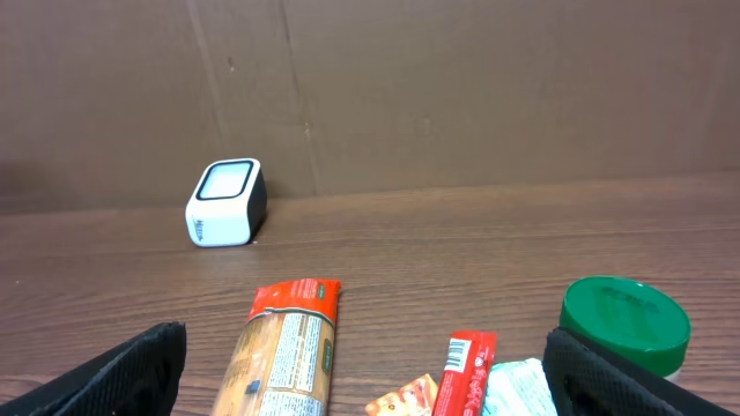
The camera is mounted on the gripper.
Give the two-axis move, ignoring depth, that centers the gripper on the long orange-ended pasta packet located at (x=279, y=371).
Answer:
Left by 2.6 inches; down by 6.0 inches
Give the two-axis move, ignoring depth, that centers the gripper on the red stick pack.
Answer:
Right by 2.9 inches; down by 5.4 inches
The green-lidded jar, left or right of the fingertips, and how much?
Answer:
Right by 6.0 inches
fingertips to the red stick pack, forward component along the tool axis only?
Answer:
Approx. 5.2 inches
From this vantage point, how far off is the long orange-ended pasta packet located at (x=279, y=371)?
Answer:
Approx. 10.8 inches
how far ahead of the gripper tips is the green-lidded jar along its axis
Answer:
Approx. 4.3 inches
